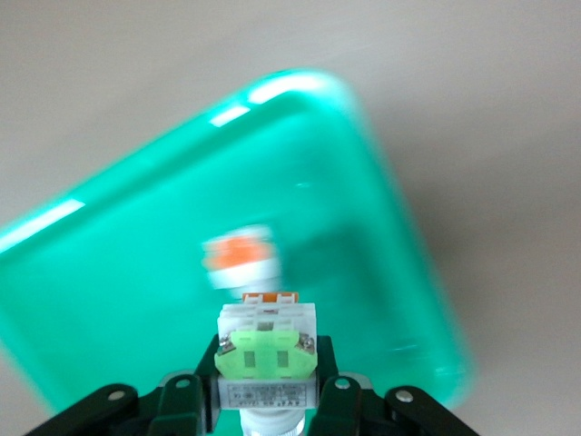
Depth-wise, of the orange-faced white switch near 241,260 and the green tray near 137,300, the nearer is the orange-faced white switch.
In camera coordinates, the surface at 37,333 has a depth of 0.293m.
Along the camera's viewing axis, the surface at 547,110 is 0.216m out.
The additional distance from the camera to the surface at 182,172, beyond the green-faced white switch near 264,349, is 0.127m.
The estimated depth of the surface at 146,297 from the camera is 0.290m.
